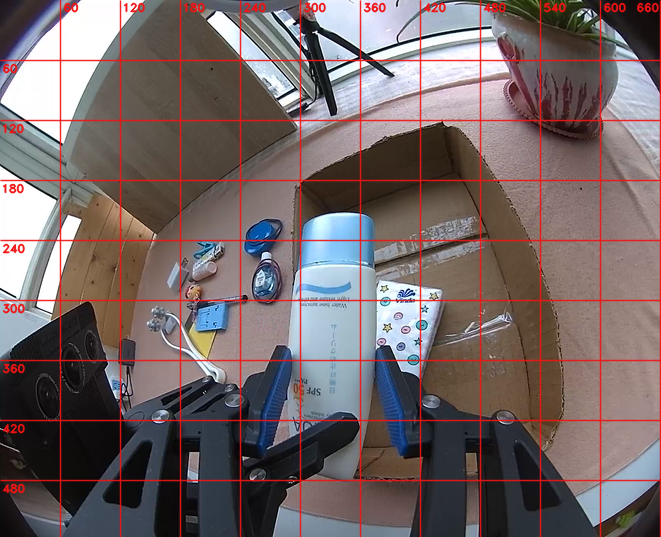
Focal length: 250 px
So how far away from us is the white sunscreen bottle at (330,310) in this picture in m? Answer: The depth is 0.108 meters.
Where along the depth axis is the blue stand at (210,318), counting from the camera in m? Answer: The blue stand at (210,318) sits about 0.337 meters away.
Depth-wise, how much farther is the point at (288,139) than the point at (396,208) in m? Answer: by 0.172 meters
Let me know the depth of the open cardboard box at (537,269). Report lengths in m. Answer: Roughly 0.116 meters.
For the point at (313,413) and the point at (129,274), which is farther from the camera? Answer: That would be the point at (129,274).
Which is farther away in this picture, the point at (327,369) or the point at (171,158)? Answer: My answer is the point at (171,158).
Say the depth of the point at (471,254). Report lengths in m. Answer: I'd estimate 0.191 meters.
